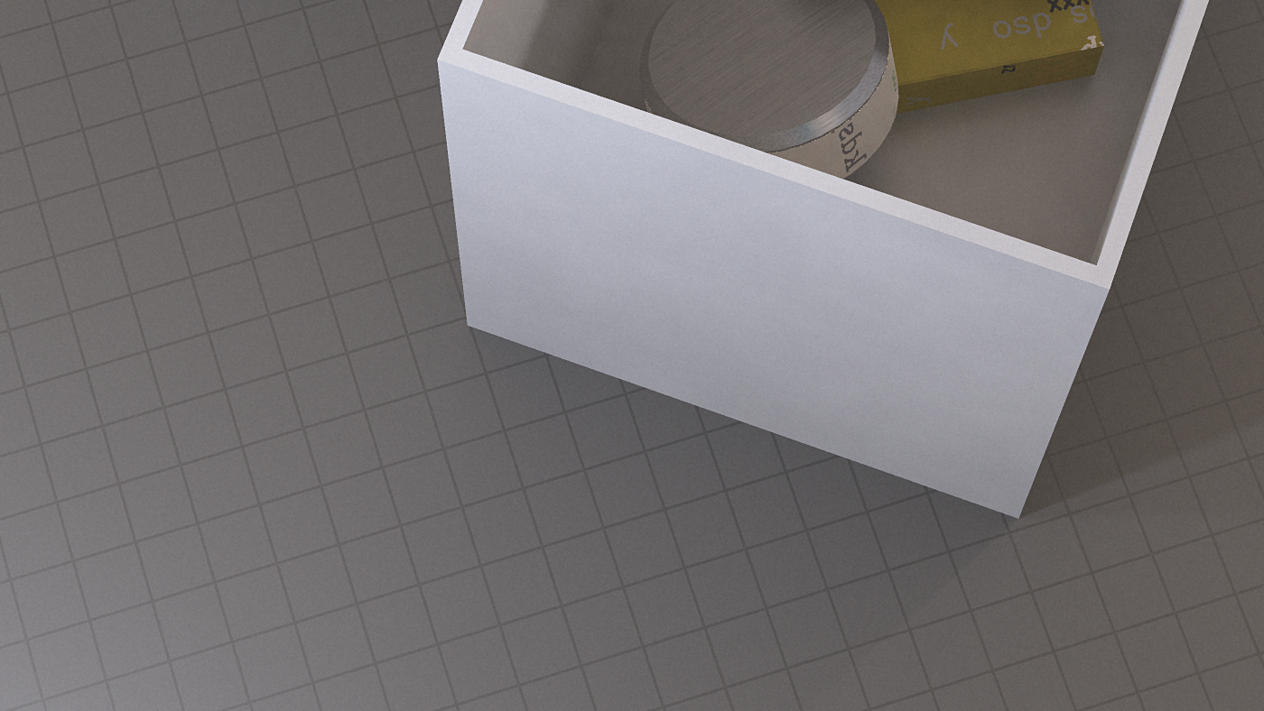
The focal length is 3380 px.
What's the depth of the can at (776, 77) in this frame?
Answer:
Around 112.3 centimeters.
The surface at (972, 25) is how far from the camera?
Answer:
Around 117.5 centimeters.
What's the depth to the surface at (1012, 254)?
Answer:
Around 94.1 centimeters.
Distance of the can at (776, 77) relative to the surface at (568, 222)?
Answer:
Around 11.8 centimeters.
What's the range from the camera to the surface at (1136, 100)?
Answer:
Around 119.4 centimeters.
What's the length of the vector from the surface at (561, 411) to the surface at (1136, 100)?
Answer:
Around 23.3 centimeters.
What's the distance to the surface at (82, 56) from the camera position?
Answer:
Around 120.0 centimeters.
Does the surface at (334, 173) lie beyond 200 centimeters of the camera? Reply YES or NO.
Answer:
NO.
